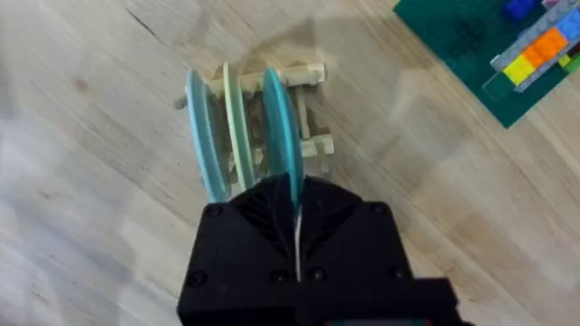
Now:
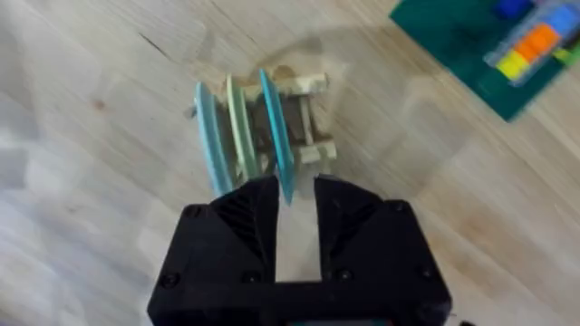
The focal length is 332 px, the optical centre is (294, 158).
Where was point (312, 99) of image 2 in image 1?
[308, 90]
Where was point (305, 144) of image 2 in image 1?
[303, 138]
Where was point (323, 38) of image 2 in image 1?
[324, 27]
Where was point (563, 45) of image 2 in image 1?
[568, 52]
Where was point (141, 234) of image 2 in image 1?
[121, 223]
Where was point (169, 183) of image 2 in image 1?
[153, 172]
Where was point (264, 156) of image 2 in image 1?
[258, 149]
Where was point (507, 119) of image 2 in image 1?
[507, 126]
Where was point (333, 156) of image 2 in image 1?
[331, 151]
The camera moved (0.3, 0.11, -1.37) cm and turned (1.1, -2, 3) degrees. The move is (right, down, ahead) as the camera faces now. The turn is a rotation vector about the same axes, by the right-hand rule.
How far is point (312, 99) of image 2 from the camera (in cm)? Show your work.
In image 1: (308, 90)
Lens distortion: small
Corrected for the turn = (308, 90) rotated by (-1.1, 2, -3) degrees = (316, 96)
Shift in x = 316 - 312 = 4 px, too small to triangulate
Estimated depth ≈ 32.6 cm
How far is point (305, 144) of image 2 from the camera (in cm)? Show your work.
In image 1: (303, 138)
Lens distortion: small
Corrected for the turn = (303, 138) rotated by (-1.1, 2, -3) degrees = (314, 144)
Shift in x = 314 - 305 = 9 px, too small to triangulate
Estimated depth ≈ 32.9 cm
